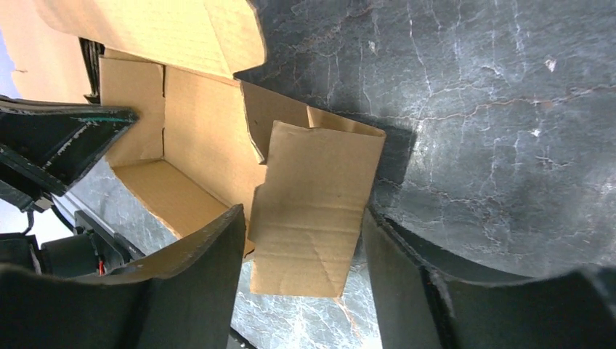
Operator: How far ahead of the fingertips, along the gripper's axis, is the box @ [227, 145] (inches)? Format: JSON
Robot: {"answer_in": 3.1}
Operator: How far is the box @ [227, 145] displaced sideways from the gripper fingers (inches)? Format: JSON Use signs: + is left.
Robot: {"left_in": 2.2}
